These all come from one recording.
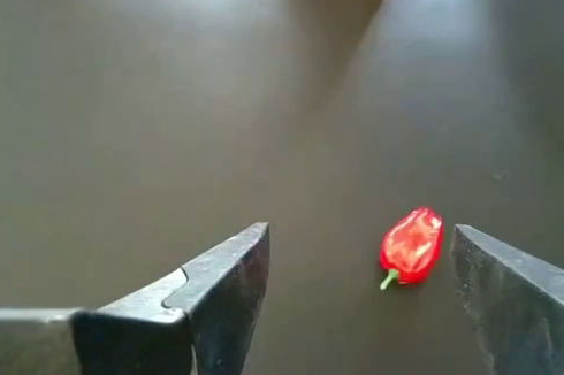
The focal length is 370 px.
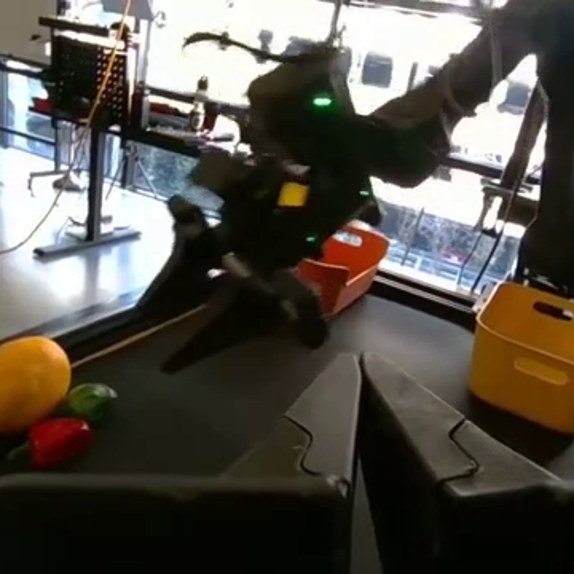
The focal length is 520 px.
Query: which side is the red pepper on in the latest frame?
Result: left
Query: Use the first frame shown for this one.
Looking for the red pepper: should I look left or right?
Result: right
